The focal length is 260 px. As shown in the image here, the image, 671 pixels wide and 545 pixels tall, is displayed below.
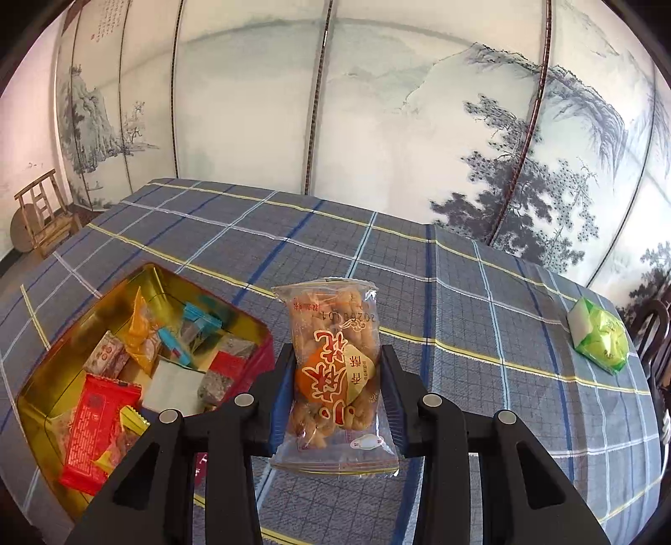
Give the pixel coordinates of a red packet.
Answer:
(99, 424)

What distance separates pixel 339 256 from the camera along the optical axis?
0.359 meters

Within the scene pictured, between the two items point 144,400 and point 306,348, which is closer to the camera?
point 306,348

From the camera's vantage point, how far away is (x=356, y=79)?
1.447 ft

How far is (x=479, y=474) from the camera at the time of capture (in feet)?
0.494

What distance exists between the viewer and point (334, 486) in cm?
14.7

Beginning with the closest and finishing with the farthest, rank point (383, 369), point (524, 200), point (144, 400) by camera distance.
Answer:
point (383, 369), point (144, 400), point (524, 200)

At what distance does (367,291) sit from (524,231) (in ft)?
2.104

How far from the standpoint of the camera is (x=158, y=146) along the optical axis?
2.218ft

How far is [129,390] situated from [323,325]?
185mm

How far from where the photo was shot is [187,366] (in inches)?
7.61

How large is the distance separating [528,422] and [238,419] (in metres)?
0.284

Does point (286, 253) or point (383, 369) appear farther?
point (286, 253)

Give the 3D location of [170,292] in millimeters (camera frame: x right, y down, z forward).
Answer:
(-185, 9, 244)

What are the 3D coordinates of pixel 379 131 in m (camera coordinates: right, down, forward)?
(0.098, -0.347, 0.508)

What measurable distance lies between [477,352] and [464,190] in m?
0.431

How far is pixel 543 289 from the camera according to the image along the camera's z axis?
1.219ft

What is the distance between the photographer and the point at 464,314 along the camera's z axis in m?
0.301
